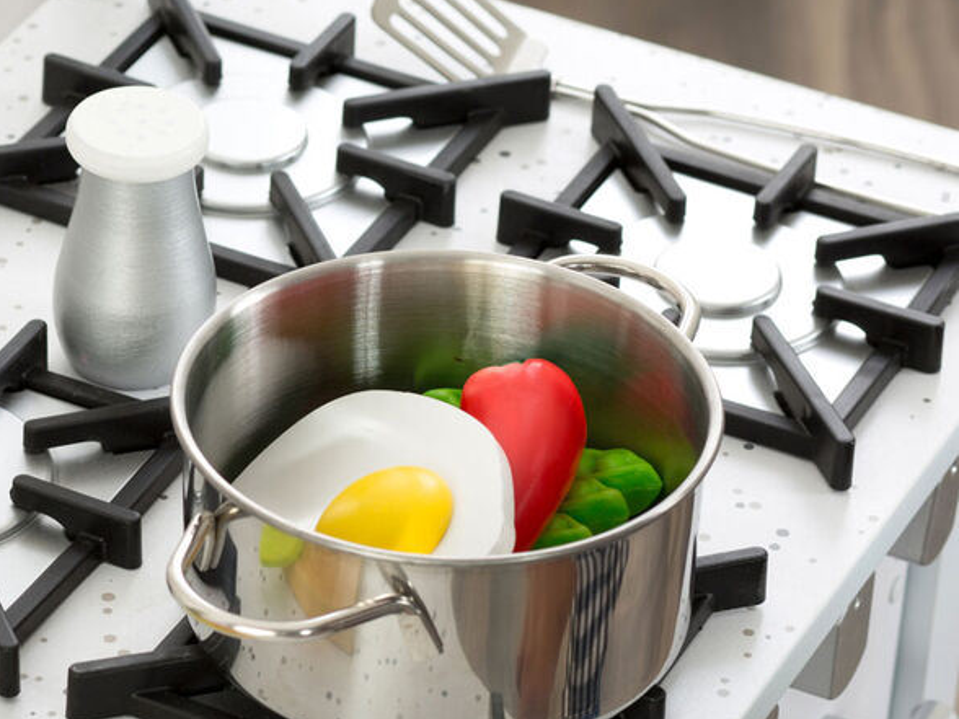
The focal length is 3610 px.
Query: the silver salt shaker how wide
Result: About 3.4 cm.
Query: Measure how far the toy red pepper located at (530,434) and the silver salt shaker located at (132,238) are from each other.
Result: About 12.4 cm.
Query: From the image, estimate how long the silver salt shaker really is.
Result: About 7.3 cm.
